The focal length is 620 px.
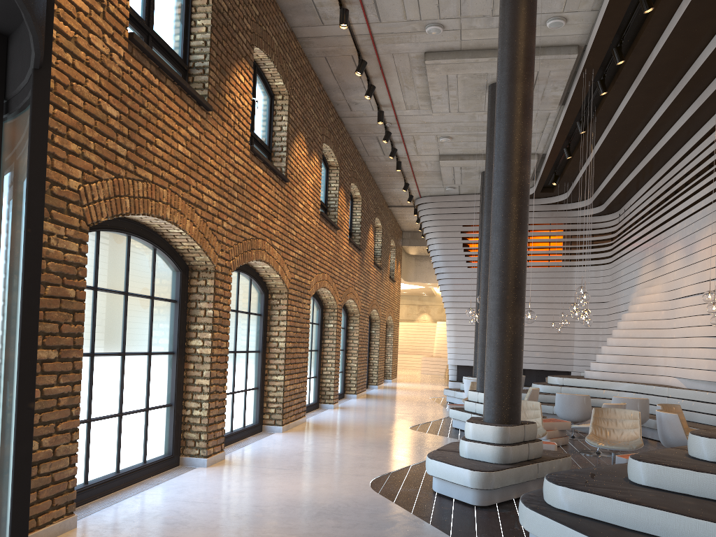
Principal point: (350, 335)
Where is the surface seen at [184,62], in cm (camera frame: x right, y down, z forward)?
(-176, -289, 653)

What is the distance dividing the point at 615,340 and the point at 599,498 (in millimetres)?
9911

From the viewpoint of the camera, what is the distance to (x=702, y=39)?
8.36m

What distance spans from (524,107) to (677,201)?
6.94 m

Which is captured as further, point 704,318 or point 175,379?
point 704,318

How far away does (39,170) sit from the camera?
237cm

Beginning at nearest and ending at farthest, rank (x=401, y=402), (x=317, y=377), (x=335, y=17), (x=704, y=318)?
1. (x=335, y=17)
2. (x=704, y=318)
3. (x=317, y=377)
4. (x=401, y=402)

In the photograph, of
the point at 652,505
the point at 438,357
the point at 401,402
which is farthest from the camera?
the point at 438,357

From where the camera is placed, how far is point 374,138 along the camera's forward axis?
14.1 meters

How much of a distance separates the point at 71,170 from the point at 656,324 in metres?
11.1

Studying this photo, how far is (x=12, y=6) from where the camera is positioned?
2.44 meters

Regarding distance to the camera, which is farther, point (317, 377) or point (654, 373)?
point (317, 377)

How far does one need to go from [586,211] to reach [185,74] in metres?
14.1

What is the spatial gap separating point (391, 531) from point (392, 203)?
16.7 metres

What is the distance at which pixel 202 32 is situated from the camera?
21.5 feet

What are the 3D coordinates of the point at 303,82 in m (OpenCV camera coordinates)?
(-0.78, -4.11, 10.03)

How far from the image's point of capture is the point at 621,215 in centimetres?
1646

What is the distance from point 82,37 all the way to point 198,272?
288 centimetres

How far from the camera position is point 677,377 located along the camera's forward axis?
11179 mm

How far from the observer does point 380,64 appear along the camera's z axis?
10.3 m

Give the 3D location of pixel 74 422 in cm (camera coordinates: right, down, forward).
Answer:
(-201, 64, 449)

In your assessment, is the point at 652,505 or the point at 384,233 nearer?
the point at 652,505

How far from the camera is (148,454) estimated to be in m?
6.32
